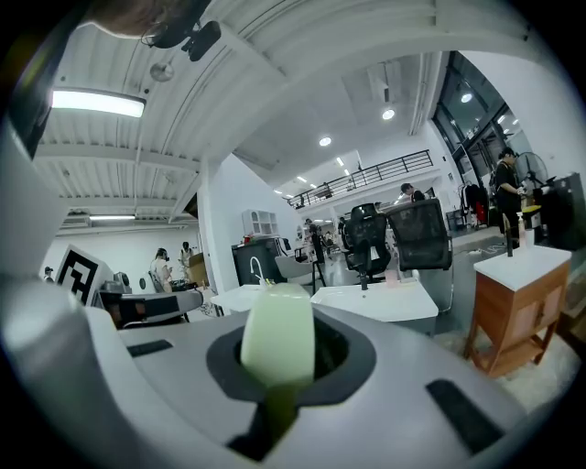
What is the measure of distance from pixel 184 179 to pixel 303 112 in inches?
185.52

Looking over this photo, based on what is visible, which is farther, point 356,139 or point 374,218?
point 356,139

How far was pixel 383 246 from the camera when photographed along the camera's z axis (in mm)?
1547

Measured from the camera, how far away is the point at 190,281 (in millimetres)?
2278

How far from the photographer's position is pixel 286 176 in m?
7.28

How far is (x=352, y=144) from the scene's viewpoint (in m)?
5.64

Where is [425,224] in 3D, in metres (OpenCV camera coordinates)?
(1.079, -0.075, 0.909)

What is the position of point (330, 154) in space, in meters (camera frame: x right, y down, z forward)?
(1.697, -3.915, 6.158)

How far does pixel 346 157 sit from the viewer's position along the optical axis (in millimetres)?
6193

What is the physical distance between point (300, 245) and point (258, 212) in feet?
7.04

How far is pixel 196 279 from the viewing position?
2233 millimetres

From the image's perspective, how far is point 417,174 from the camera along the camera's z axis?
4307mm

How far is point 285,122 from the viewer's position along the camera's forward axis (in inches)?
180.83

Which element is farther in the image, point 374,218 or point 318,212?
point 318,212

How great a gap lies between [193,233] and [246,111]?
4404 millimetres

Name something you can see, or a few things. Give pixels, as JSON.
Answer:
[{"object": "pale green soap dish", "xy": [278, 321]}]

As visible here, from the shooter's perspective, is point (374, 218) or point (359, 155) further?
point (359, 155)

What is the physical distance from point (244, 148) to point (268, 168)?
73.71 inches
